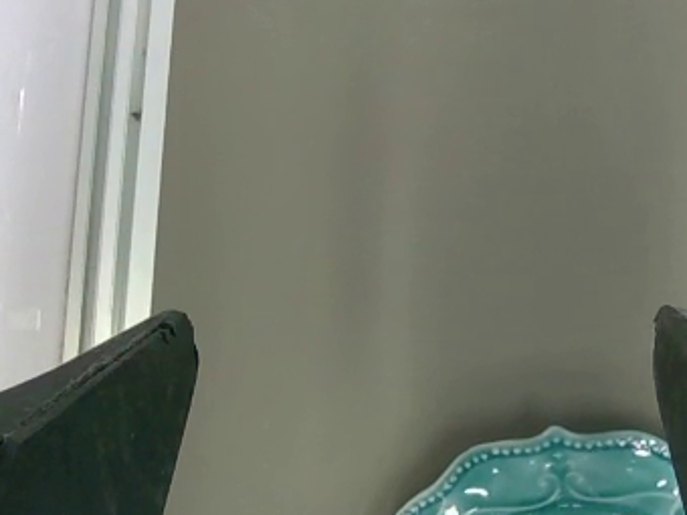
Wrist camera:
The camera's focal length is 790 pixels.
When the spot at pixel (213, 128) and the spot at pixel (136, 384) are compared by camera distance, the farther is the spot at pixel (213, 128).
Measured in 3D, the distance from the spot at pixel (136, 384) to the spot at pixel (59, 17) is sixteen inches.
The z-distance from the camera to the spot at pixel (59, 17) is nineteen inches.
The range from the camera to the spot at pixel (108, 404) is five inches.
